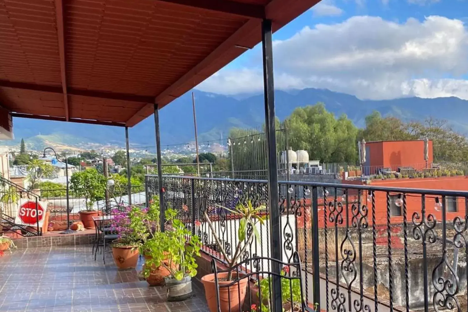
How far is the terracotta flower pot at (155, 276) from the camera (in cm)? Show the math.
Opposite edges: (144, 275), (169, 275)
Actual span ≈ 27.9 cm
Span in the image = 169 - 144 = 25 px
Focal length ≈ 490 px
Distance from the camera = focal length · actual span / span in the image = 490 · 27.9 / 25 = 546.8 cm
